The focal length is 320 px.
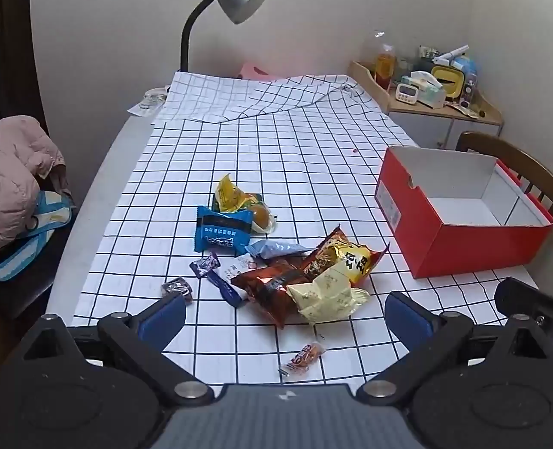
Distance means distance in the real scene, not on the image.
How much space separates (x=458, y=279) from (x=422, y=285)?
2.76 inches

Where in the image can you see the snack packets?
[289, 258]

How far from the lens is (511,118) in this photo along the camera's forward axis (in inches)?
39.05

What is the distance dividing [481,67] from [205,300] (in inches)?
57.24

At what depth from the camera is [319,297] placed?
33.9cm

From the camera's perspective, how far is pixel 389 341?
1.179 feet

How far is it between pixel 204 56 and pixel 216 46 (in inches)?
2.29

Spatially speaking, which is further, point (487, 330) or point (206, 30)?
point (206, 30)

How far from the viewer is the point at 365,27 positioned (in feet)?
3.421

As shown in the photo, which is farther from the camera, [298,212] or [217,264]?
[298,212]

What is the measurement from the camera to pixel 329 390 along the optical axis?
0.061m

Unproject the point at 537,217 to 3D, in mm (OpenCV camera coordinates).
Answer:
(472, -9, 441)

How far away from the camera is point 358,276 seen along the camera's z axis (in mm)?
381

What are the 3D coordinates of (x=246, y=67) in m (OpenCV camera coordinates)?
(-0.112, -0.565, 1.060)

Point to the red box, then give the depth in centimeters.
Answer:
(461,211), 57.5 centimeters

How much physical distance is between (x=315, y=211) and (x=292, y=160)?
17.5 centimetres

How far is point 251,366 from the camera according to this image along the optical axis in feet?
1.080

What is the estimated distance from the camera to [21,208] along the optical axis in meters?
0.702

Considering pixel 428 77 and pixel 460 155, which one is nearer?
pixel 460 155
